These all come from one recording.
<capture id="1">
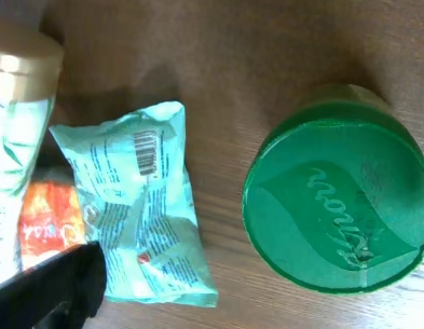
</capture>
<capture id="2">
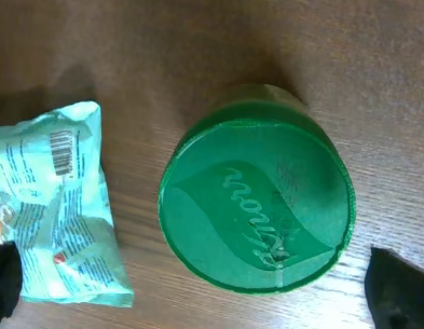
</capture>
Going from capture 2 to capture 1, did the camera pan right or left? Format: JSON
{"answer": "left"}

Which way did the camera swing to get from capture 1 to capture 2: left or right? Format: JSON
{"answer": "right"}

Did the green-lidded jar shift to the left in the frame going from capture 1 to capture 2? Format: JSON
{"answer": "yes"}

